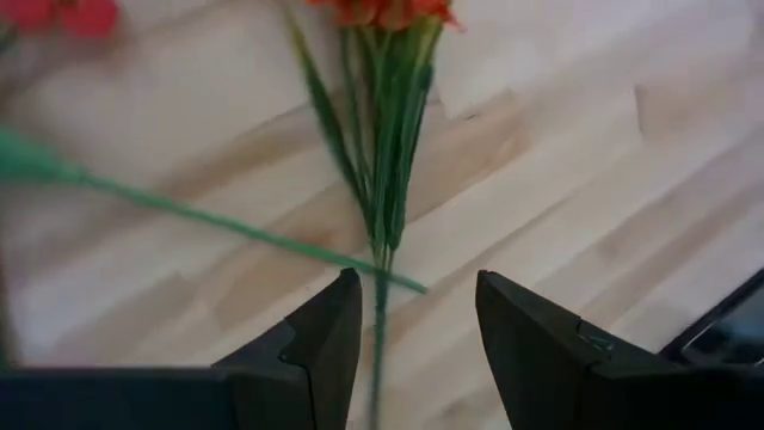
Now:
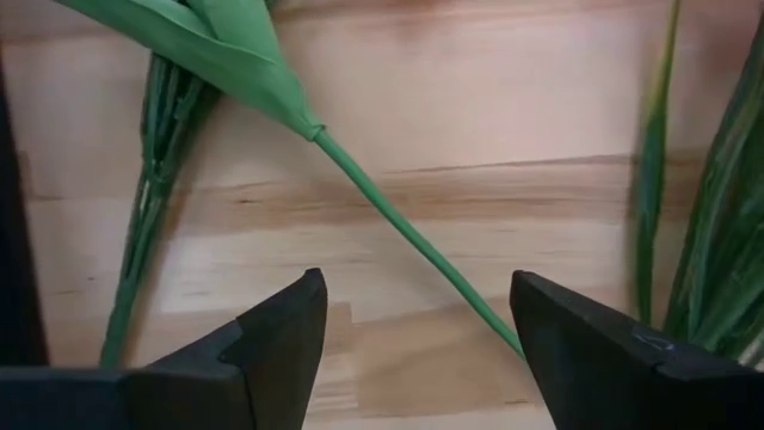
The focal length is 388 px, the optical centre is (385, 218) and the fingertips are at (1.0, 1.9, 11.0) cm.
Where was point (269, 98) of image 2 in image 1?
[36, 171]
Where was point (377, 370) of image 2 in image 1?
[221, 300]
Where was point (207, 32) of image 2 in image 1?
out of view
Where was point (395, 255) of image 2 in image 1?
[188, 230]
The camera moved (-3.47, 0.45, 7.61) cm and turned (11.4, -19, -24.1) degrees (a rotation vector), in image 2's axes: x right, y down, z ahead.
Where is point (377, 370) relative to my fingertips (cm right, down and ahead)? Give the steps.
In image 1: (221, 300)
Lens distortion: small
With the camera's turn undone = (221, 300) rotated by (-11.4, 19, 24.1) degrees = (318, 325)
Parallax in x = 318 - 377 = -59 px
Pixels from centre = 318 - 385 = -67 px
Depth = (focal length * move right - pixels from centre * move ahead) / parallax = (388 * (-3.47) - (-67) * 7.61) / (-59) = (-1346.36 - (-509.87)) / (-59) = -836.49 / (-59) = 14.2 cm
Right of the camera = (x - centre x) * depth / focal length = (377 - 385) * 14.2 / 388 = -0.3 cm
Down from the camera = (y - centre y) * depth / focal length = (370 - 218) * 14.2 / 388 = 5.6 cm
From the fingertips = (right, down, depth) - fingertips = (-0.3, 5.6, 14.2) - (1.0, 1.9, 11.0) = (-1.3, 3.7, 3.2) cm
Between the fingers? no
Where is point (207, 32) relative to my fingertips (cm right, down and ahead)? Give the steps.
In image 1: out of view, so can't triangulate
Depth ≈ 10.3 cm
Right of the camera = (x - centre x) * depth / focal length = (207 - 385) * 10.3 / 388 = -4.7 cm
Down from the camera = (y - centre y) * depth / focal length = (32 - 218) * 10.3 / 388 = -4.9 cm
From the fingertips = (right, down, depth) - fingertips = (-4.7, -4.9, 10.3) - (1.0, 1.9, 11.0) = (-5.7, -6.8, -0.7) cm
Between the fingers? no
